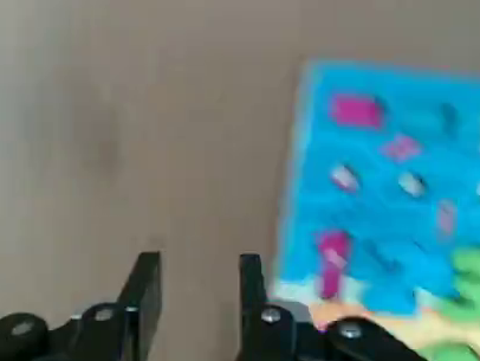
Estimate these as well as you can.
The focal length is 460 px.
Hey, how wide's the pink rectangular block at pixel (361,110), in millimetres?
~15 mm.

